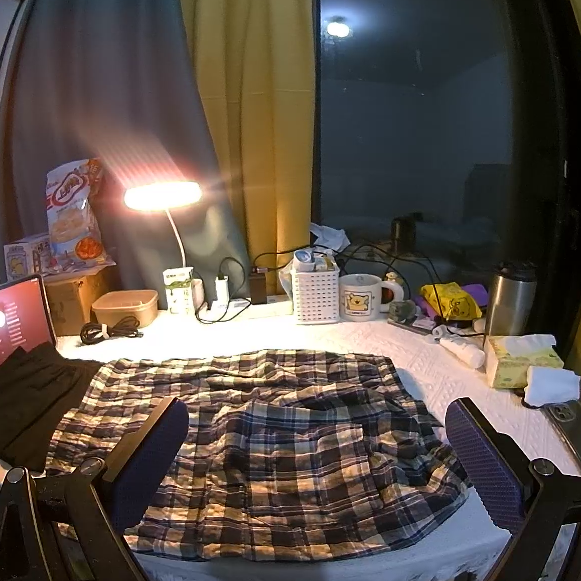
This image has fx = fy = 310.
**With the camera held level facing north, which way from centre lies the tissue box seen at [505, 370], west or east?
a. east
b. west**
a

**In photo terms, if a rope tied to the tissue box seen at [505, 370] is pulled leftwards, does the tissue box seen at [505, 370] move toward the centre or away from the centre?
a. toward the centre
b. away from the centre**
a

